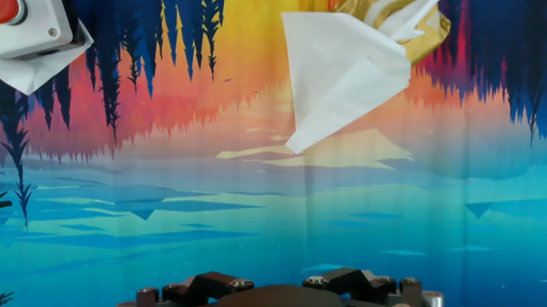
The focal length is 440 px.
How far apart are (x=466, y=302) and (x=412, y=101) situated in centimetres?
26.7

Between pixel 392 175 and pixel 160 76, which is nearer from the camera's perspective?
pixel 160 76

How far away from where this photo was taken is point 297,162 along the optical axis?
1.673 ft

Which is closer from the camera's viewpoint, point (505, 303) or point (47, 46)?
point (47, 46)

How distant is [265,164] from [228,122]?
0.209 feet

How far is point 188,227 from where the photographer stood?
511mm

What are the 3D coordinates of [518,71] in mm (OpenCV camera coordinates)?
(288, -97, 514)

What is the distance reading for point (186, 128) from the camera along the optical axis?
0.50 m

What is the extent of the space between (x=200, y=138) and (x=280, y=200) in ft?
0.39

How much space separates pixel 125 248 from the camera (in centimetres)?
50.9

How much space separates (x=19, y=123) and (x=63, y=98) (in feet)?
0.18

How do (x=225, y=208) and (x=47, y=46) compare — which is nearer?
(x=47, y=46)

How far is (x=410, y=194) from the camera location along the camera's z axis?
0.53 m

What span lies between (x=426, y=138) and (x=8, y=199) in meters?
0.48

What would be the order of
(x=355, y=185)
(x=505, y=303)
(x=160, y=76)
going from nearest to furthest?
(x=160, y=76)
(x=355, y=185)
(x=505, y=303)

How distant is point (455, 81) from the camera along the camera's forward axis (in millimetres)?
510

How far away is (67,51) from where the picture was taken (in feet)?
1.56

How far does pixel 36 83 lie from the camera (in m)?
0.48

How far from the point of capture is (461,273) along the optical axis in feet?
1.78

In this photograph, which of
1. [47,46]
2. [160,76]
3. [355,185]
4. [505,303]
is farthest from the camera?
[505,303]

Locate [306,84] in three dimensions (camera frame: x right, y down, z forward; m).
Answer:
(0.036, -0.074, 0.473)

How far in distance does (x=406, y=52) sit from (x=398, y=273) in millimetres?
268

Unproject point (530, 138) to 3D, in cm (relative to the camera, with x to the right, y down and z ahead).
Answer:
(31.1, -1.9, 52.6)
